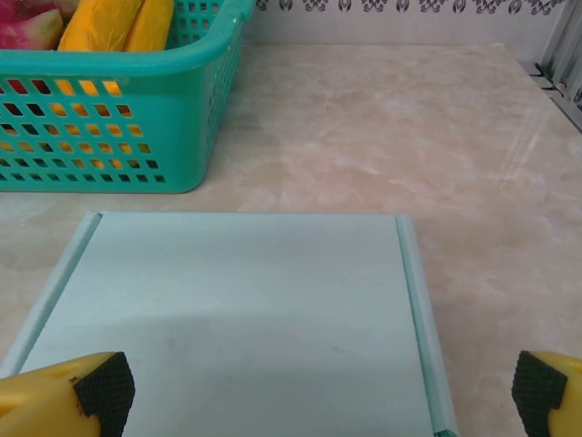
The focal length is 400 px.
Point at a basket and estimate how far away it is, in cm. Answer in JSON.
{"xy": [113, 122], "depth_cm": 19.7}
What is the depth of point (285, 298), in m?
0.156
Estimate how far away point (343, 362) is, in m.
0.138
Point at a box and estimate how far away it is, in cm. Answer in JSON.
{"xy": [276, 334], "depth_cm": 14.5}
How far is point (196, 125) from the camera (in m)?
0.216
